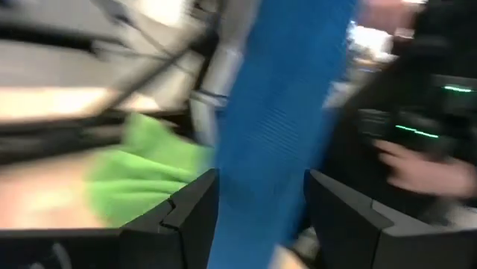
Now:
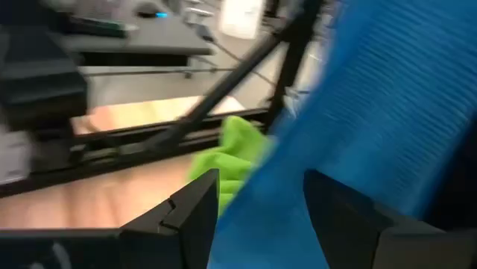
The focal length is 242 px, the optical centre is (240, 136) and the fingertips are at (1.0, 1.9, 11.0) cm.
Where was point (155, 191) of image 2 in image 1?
[45, 191]
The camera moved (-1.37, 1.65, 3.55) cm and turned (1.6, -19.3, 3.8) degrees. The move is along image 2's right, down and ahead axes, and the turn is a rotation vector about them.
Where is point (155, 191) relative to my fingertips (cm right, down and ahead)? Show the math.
Same point in image 1: (45, 191)
Lens distortion: small
Without the rotation = (45, 191) rotated by (-1.6, 19.3, -3.8) degrees = (157, 196)
Shift in y = 196 - 191 = 5 px, too small to triangulate
Estimated depth ~ 32.8 cm
Right of the camera = (x - centre x) * depth / focal length = (155 - 240) * 32.8 / 242 = -11.5 cm
Down from the camera = (y - centre y) * depth / focal length = (191 - 136) * 32.8 / 242 = 7.5 cm
From the fingertips = (right, down, depth) - fingertips = (-11.5, 7.5, 32.8) - (1.0, 1.9, 11.0) = (-12.5, 5.6, 21.8) cm
Between the fingers? no
